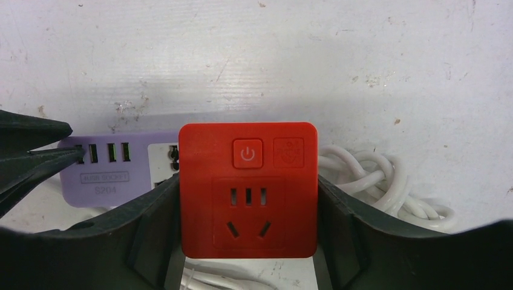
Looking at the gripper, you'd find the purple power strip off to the left in this shot.
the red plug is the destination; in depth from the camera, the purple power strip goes closer
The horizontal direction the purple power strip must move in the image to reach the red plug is right.
